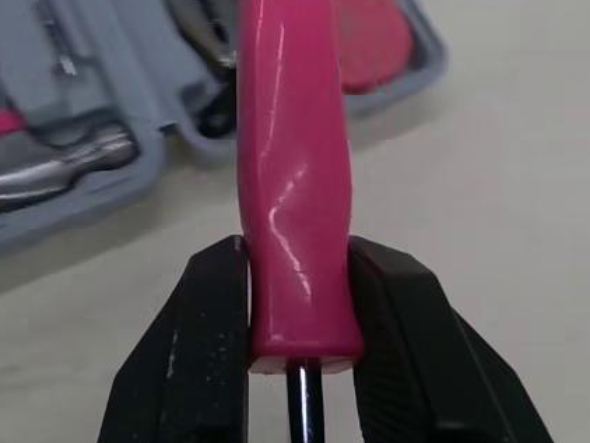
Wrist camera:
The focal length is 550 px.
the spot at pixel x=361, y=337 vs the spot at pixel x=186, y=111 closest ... the spot at pixel x=361, y=337
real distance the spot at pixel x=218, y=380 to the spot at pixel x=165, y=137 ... 15 cm
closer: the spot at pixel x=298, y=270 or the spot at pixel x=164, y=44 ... the spot at pixel x=298, y=270
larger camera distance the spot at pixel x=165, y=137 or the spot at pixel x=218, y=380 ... the spot at pixel x=165, y=137
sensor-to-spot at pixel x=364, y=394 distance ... 8 cm
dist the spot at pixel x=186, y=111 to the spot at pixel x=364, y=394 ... 14 cm
